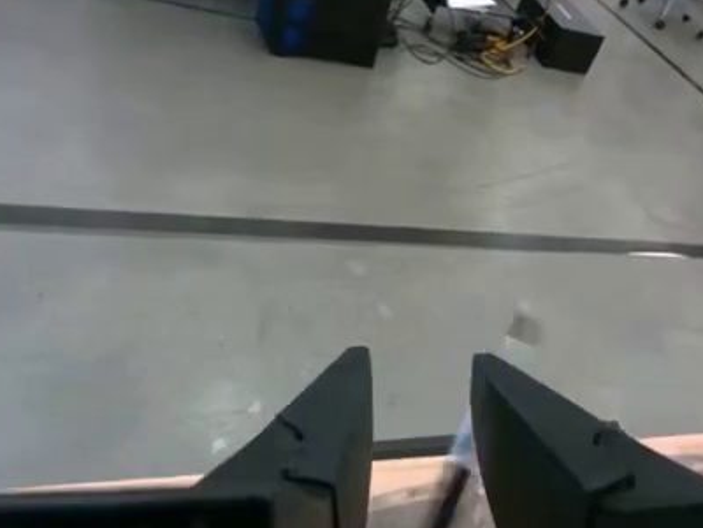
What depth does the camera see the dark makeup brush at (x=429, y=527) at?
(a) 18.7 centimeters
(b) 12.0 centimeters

(a)

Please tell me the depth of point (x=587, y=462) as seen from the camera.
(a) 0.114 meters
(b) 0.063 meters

(b)

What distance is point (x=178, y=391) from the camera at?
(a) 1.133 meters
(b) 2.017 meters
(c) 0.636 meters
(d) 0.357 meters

(a)

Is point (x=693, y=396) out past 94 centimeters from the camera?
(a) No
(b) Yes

(b)

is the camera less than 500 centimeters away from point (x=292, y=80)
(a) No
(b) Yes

(b)

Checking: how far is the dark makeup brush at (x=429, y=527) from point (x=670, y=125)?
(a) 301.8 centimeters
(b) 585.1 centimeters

(a)

